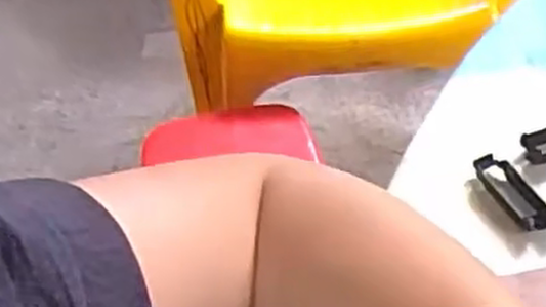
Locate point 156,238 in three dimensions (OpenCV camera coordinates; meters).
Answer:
(-0.047, 0.035, 0.341)

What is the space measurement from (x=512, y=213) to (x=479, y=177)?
0.093 feet

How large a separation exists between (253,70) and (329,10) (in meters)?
0.253

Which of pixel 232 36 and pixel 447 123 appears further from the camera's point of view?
pixel 232 36

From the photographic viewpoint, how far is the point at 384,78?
157.2 centimetres

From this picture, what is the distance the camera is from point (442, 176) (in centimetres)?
41.8

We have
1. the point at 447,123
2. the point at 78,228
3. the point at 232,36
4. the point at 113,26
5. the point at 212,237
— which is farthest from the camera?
the point at 113,26

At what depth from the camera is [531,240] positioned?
0.378m

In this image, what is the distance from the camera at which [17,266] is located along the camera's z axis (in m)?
0.265

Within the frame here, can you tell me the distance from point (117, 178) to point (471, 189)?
178mm

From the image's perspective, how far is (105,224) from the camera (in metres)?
0.299

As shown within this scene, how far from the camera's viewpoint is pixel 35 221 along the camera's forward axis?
0.281m

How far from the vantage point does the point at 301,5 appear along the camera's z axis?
151.0 cm

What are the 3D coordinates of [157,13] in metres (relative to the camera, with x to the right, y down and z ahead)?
(-0.295, -0.361, 2.140)

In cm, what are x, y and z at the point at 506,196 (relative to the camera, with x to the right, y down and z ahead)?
(11.8, 2.2, 40.0)

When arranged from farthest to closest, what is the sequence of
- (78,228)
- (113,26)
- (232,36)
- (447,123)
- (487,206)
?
(113,26) > (232,36) > (447,123) > (487,206) > (78,228)

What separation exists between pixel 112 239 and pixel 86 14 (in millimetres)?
1987

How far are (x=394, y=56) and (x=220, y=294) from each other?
0.935 metres

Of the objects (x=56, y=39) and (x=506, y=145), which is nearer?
(x=506, y=145)

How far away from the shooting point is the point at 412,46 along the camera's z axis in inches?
47.48

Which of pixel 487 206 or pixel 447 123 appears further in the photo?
pixel 447 123

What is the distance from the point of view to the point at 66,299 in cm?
27.2

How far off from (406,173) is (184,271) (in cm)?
14.0
